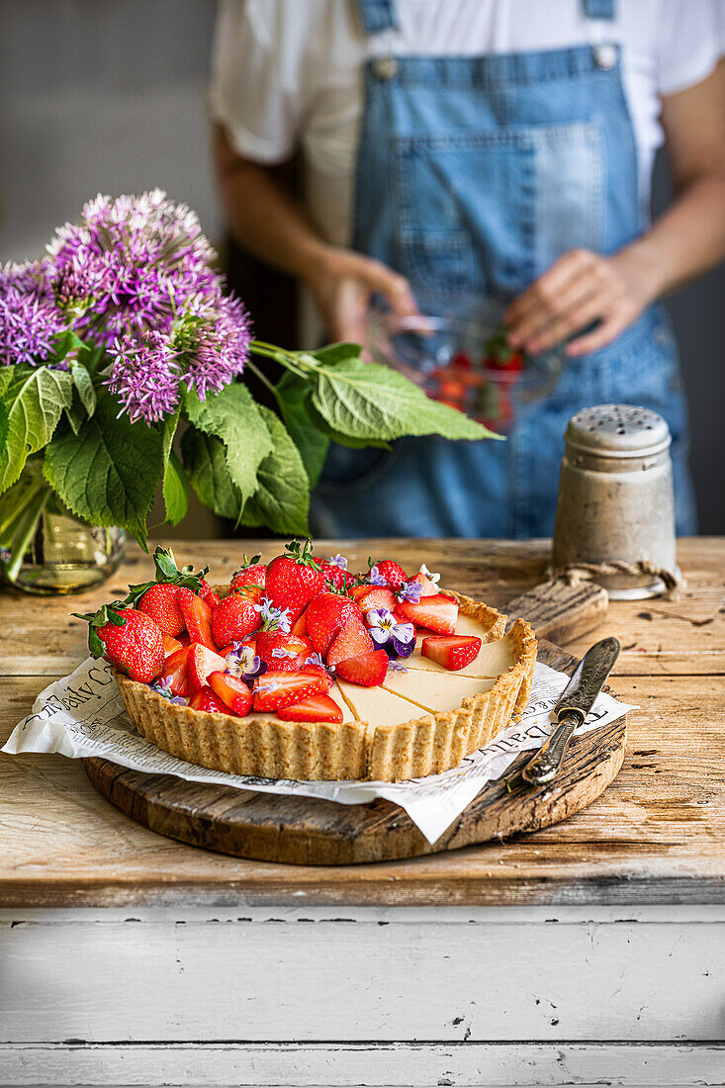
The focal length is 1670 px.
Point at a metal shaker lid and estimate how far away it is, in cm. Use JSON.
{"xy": [618, 431], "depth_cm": 109.3}
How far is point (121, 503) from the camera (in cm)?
100.1
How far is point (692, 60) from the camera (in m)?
1.51
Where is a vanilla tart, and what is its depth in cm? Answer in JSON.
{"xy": [371, 715], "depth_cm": 89.9}
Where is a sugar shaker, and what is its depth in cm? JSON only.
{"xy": [617, 500], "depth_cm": 110.2}
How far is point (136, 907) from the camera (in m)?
0.85
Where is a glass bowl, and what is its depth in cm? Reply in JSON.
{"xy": [462, 357], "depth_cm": 144.9}
